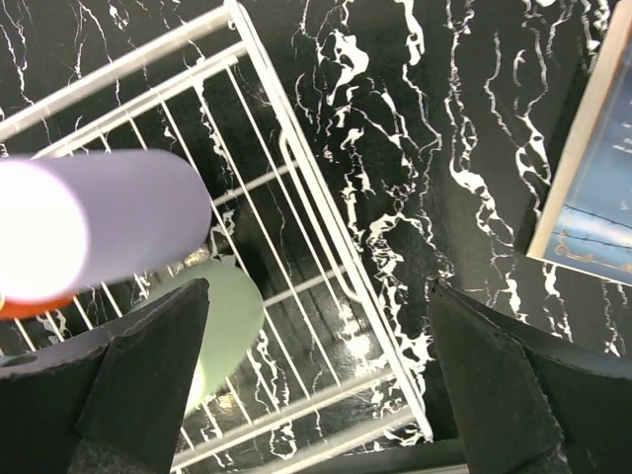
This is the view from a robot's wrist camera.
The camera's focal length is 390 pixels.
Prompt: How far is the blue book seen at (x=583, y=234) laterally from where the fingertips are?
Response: 0.210 m to the right

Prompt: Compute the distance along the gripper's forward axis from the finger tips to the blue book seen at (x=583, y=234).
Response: About 0.117 m

